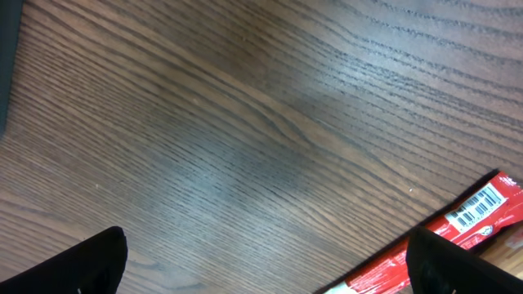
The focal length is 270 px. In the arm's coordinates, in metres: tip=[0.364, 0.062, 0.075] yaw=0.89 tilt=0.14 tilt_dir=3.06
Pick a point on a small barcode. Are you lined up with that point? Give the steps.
Small barcode: at (485, 201)
Where the gripper would land: (271, 157)
Gap right in the image ≈ 0.135 m
Gap up in the image ≈ -0.021 m
Image right, in the arm's axes = (cos(yaw), sin(yaw)) = (cos(0.89), sin(0.89)) = (0.629, 0.777)
Image up, in the arm's axes = (-sin(yaw), cos(yaw)) = (-0.777, 0.629)
Move = gap right × image right + gap up × image up = 0.135 × (0.629, 0.777) + (-0.021) × (-0.777, 0.629) = (0.101, 0.092) m
New position = tip + move = (0.364, 0.062) + (0.101, 0.092) = (0.465, 0.154) m
Length of the move = √(0.101² + 0.092²) = 0.137 m
Lined up (within 0.02 m)? 0.137 ≥ 0.02, so no
